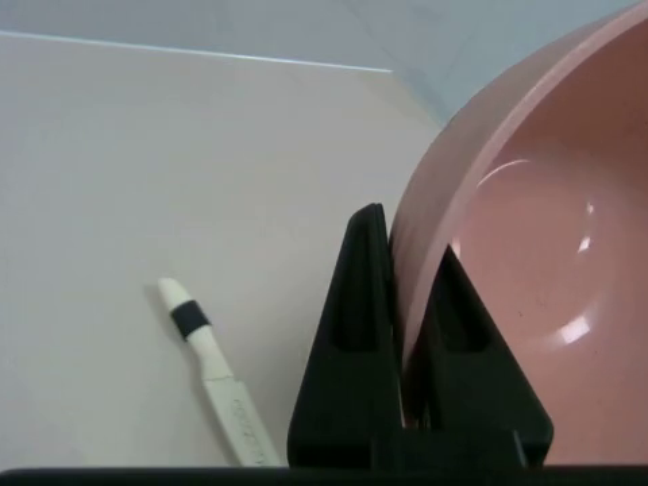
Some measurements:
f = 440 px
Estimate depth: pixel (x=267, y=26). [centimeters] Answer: It's about 67.7cm away.
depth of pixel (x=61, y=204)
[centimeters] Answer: Roughly 40.9cm from the viewpoint.
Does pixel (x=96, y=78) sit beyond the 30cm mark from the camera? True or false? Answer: True.
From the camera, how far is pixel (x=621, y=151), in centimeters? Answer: Somewhere near 14.3cm.
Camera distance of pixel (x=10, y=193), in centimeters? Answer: 39.8cm from the camera.
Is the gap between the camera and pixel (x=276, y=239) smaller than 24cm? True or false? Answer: False.
